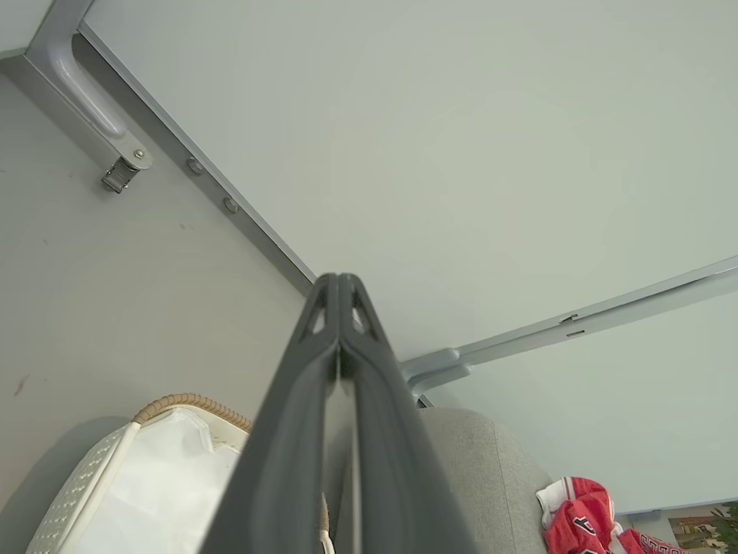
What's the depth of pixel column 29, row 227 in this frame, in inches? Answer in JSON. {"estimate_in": 17}
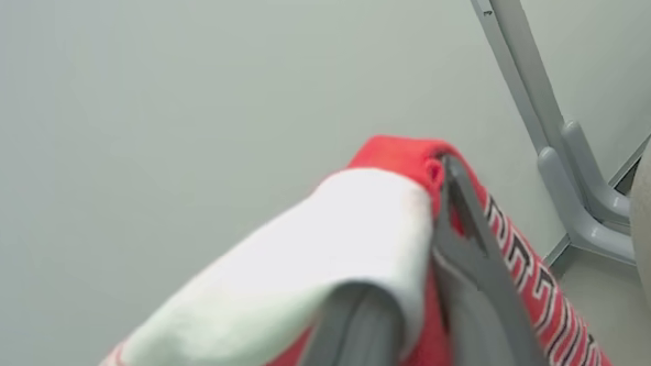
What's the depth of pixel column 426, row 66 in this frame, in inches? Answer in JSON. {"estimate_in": 26}
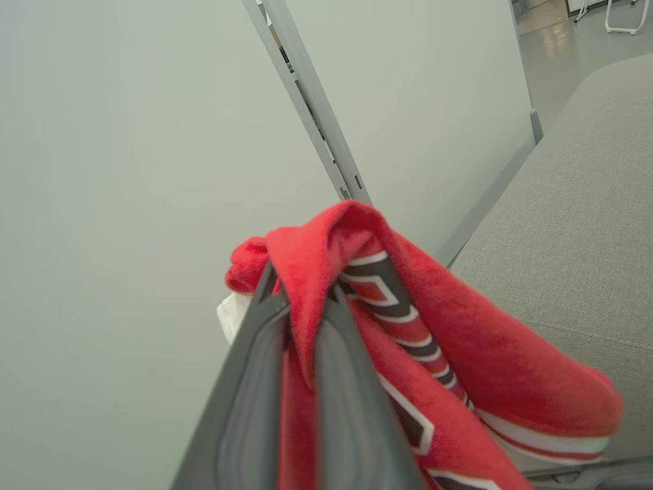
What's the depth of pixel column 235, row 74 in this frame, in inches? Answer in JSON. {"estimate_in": 22}
